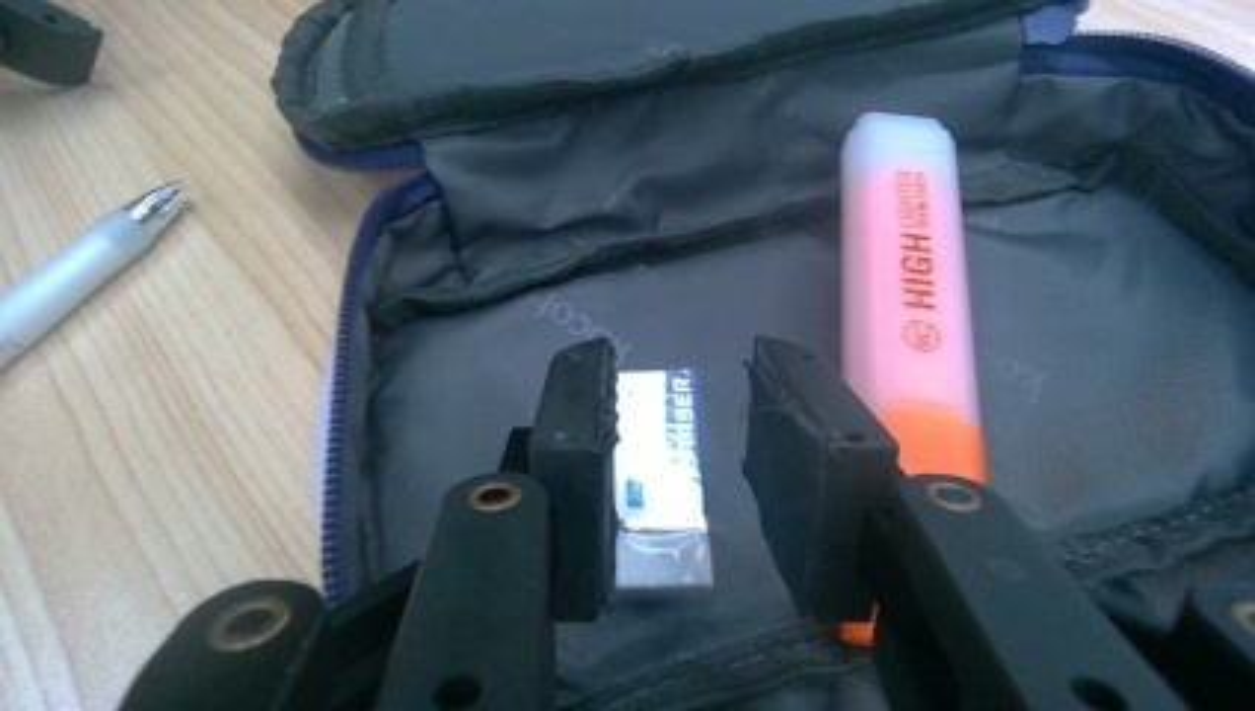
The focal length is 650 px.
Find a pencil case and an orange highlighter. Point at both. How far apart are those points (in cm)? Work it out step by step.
Pencil case: pixel (608, 137), depth ~ 15.7 cm
Orange highlighter: pixel (907, 362), depth ~ 12.2 cm
Gap across the image ~ 8.0 cm
Depth gap = 15.7 - 12.2 = 3.5 cm
Distance = sqrt(gap across the image**2 + depth gap**2) = sqrt(8.0**2 + 3.5**2) = 8.7 cm
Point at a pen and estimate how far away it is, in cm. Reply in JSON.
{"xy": [39, 300], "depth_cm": 15.1}
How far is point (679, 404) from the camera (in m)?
0.130
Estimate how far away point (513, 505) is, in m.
0.068
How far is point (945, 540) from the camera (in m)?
0.062
